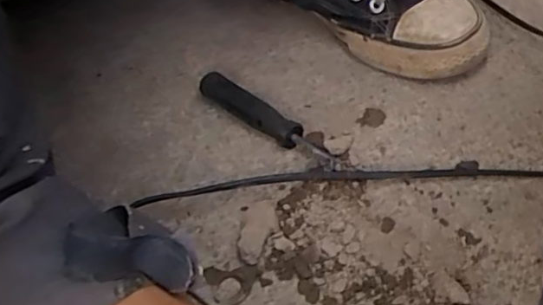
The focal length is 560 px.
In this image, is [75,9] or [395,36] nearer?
[395,36]

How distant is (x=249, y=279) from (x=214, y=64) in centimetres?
20.4

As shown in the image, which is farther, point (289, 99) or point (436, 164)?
point (289, 99)

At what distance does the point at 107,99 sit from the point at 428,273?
0.289m

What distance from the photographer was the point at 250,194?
38.3cm

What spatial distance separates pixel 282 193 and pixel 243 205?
0.087 ft

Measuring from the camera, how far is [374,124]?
1.293 ft

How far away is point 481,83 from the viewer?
40.4 cm

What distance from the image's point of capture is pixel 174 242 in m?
0.271

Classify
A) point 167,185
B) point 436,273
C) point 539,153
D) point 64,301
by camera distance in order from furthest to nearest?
point 167,185, point 539,153, point 436,273, point 64,301

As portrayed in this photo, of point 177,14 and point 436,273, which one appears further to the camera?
point 177,14

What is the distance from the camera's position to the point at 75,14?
20.83 inches

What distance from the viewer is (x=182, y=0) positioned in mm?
533

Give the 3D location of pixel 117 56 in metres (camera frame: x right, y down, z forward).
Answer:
(-0.125, -0.081, 0.502)

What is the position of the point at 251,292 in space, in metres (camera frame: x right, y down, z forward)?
(-0.009, 0.081, 0.336)

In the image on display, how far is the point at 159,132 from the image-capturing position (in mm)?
437

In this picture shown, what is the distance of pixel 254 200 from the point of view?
0.380m

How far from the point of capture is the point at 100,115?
0.463m

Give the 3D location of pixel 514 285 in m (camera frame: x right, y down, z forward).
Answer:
(0.138, 0.077, 0.301)

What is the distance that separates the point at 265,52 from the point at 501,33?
0.654 feet

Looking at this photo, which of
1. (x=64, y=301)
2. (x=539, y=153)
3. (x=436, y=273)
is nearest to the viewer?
(x=64, y=301)

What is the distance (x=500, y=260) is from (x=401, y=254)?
5.9 cm

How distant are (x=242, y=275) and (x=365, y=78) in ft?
0.591
